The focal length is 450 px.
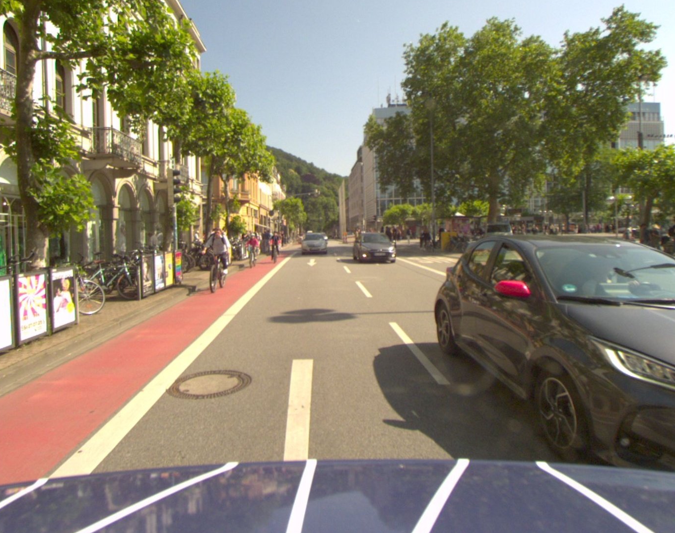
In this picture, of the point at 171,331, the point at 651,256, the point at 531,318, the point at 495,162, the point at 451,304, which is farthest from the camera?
the point at 495,162

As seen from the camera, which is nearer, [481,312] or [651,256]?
[481,312]

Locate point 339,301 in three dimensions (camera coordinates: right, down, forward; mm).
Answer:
(12, 860, 11261)

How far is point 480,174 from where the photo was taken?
3387cm

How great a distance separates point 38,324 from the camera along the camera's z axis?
20.1 ft

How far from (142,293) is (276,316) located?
3417 millimetres

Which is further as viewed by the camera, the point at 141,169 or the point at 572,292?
the point at 141,169

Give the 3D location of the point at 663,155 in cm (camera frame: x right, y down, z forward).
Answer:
(1521, -524, 2162)

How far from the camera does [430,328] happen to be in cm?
599

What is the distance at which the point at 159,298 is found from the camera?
434 inches

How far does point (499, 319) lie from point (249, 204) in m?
55.3

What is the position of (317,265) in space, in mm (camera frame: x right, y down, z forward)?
(-1082, -68, 22479)

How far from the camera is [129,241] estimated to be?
68.1ft

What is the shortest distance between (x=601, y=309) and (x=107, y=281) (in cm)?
1047

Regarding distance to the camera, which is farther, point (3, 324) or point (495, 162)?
point (495, 162)

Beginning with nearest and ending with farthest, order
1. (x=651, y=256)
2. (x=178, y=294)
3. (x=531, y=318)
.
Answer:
(x=531, y=318), (x=178, y=294), (x=651, y=256)

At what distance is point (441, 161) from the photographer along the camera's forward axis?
33.5 metres

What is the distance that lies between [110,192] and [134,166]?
1572 millimetres

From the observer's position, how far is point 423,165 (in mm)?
38354

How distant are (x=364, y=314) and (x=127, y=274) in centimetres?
538

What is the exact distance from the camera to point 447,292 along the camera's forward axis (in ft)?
18.5

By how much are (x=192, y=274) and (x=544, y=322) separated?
1508 cm

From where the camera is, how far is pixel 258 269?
2027 centimetres
